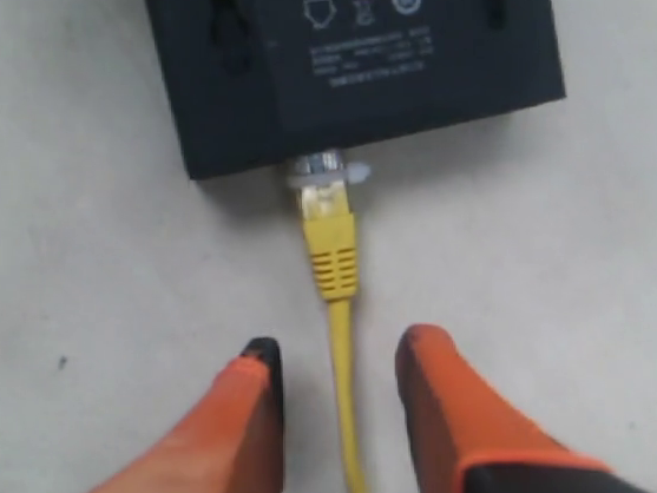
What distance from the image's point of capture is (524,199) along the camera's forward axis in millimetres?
145

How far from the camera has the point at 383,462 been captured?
144 mm

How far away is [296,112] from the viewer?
0.108 meters

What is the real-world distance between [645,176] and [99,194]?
0.440 ft

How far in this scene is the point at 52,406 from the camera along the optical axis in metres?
0.130

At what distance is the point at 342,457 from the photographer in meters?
0.142

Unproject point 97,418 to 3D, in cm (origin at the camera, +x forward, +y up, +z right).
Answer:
(13.2, -3.8, -5.1)

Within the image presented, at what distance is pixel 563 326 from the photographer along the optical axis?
150 millimetres

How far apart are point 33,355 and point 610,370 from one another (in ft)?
0.457

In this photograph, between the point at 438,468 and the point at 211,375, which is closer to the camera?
the point at 438,468

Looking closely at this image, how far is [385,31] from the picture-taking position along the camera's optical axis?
110 mm

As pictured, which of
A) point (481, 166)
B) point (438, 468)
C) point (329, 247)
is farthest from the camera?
point (481, 166)

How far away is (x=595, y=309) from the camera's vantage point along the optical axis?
151mm

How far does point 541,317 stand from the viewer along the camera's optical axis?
148 mm

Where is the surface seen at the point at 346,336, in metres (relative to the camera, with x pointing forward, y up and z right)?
(0.130, -0.020, 0.004)

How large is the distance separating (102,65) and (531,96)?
0.090 m

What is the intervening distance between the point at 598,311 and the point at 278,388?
0.293ft

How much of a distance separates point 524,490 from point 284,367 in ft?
0.260

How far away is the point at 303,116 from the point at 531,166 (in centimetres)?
6.6

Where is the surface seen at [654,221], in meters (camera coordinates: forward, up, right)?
(0.152, 0.007, 0.085)

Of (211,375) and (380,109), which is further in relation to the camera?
(211,375)

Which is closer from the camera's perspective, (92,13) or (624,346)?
(92,13)

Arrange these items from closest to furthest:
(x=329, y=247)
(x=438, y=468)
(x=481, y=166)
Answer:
1. (x=438, y=468)
2. (x=329, y=247)
3. (x=481, y=166)
